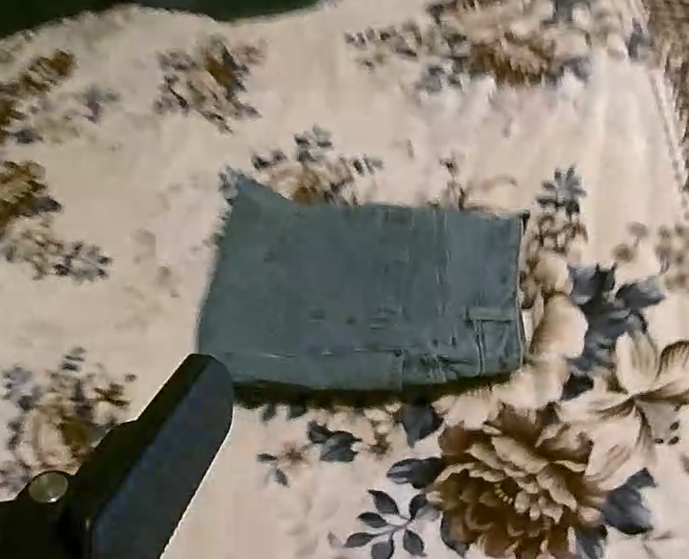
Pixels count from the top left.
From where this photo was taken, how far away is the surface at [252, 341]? about 56.7 cm
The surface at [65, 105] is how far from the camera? about 90.4 cm
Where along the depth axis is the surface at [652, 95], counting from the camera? about 68.2 cm
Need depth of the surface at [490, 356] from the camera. about 51.0 cm
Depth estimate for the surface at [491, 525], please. about 45.8 cm
